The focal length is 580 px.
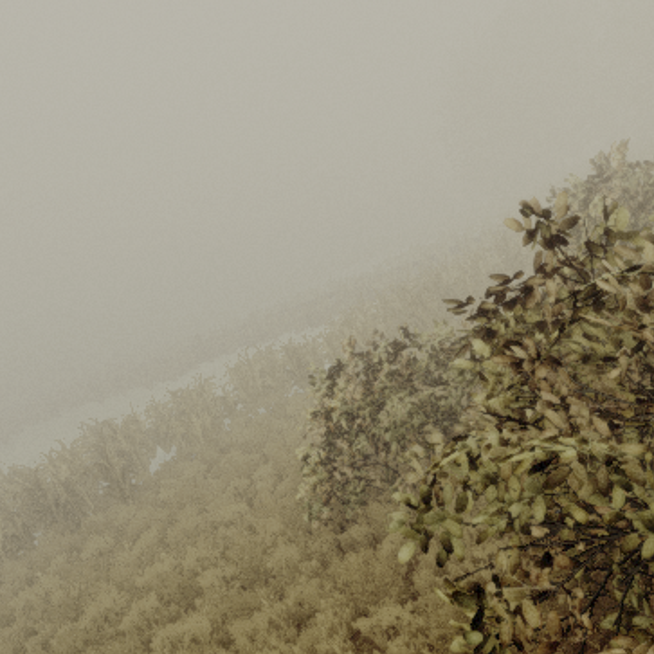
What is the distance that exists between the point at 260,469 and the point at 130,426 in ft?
24.1

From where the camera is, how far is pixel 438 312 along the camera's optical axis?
63.0 feet

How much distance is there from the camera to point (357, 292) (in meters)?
30.9

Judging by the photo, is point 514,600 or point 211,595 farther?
point 211,595

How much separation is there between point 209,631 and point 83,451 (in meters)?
10.8

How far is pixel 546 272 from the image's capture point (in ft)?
12.6

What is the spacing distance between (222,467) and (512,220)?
1099 cm

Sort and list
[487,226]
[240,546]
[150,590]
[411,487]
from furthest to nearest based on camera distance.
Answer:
[487,226] → [150,590] → [240,546] → [411,487]

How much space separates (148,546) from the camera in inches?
445

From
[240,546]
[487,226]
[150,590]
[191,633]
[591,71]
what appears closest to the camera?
[191,633]

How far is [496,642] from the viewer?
4470 mm

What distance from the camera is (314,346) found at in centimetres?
1955

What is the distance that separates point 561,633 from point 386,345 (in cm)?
565

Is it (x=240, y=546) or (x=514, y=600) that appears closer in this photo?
(x=514, y=600)

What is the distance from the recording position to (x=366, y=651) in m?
6.42

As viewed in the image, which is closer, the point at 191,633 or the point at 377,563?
the point at 377,563

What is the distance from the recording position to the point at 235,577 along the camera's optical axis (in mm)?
9342

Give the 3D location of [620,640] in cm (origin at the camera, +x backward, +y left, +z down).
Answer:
(-297, -159, 169)

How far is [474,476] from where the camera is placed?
13.2 feet
